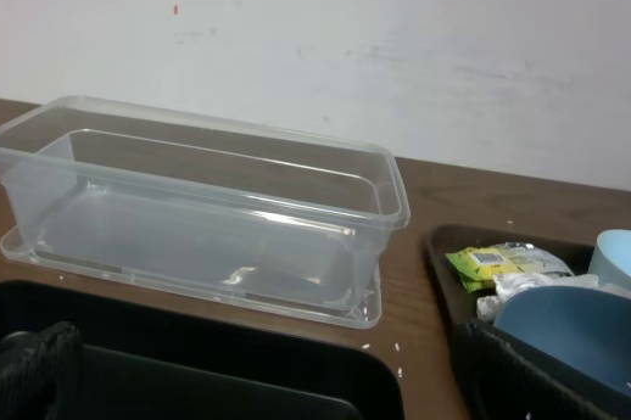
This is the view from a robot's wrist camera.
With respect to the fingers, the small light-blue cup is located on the right.
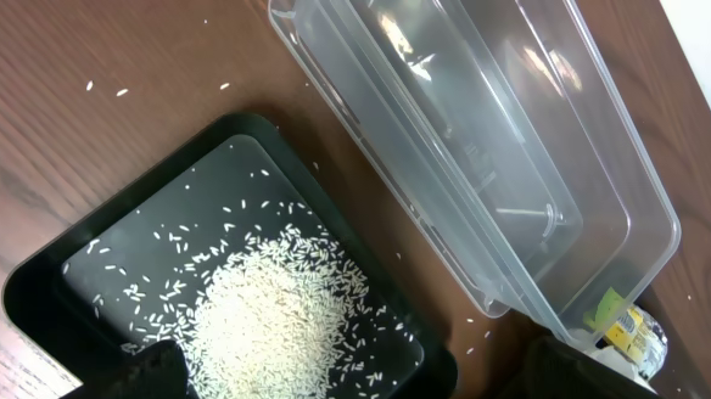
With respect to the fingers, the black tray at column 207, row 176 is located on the left.
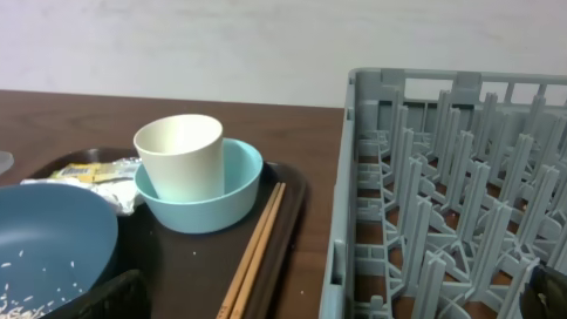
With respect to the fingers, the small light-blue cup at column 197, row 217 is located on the left.
